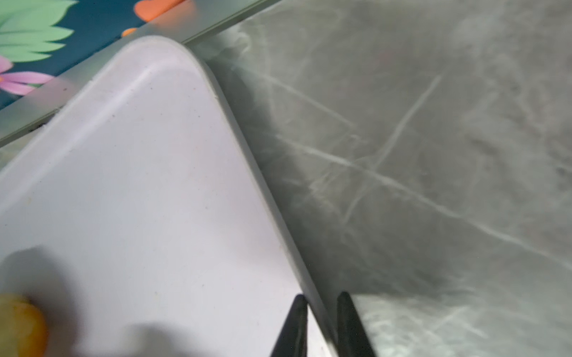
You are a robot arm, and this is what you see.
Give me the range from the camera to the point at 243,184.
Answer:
~11.3 cm
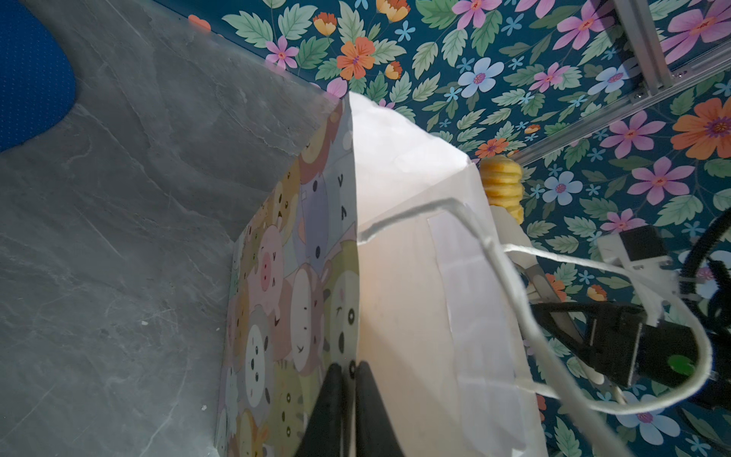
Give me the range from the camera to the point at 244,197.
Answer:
~36.1 cm
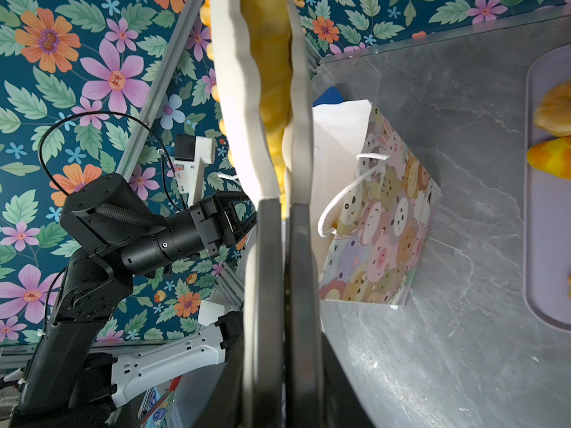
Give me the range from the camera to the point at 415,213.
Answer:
~36.7 cm
